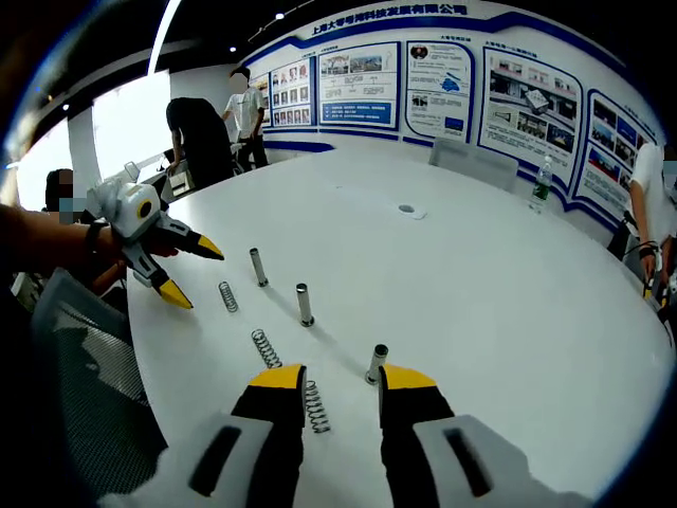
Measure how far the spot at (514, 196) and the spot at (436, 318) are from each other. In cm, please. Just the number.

81

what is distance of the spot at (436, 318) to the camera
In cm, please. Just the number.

26

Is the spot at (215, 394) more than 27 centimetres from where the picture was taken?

no

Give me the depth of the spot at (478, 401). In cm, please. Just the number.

16

